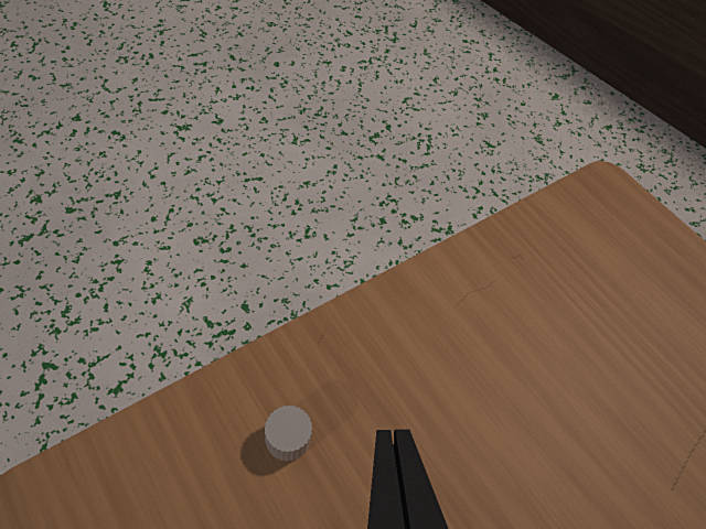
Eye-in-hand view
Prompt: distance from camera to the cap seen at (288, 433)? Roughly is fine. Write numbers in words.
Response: Two hundred twenty-six millimetres.

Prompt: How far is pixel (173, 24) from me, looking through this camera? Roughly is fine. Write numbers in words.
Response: Three hundred seventy-nine millimetres.

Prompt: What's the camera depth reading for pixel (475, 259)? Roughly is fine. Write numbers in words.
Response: Two hundred ninety-nine millimetres.

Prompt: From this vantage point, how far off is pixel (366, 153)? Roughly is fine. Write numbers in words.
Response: Three hundred thirty-three millimetres.

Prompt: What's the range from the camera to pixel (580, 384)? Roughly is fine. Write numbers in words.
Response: Two hundred sixty-six millimetres.

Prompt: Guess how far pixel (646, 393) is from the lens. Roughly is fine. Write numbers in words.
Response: Two hundred sixty-seven millimetres.

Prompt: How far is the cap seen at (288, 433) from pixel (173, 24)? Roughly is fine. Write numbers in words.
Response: Two hundred eighty-six millimetres.

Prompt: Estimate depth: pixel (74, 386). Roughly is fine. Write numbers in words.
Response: Two hundred forty millimetres.

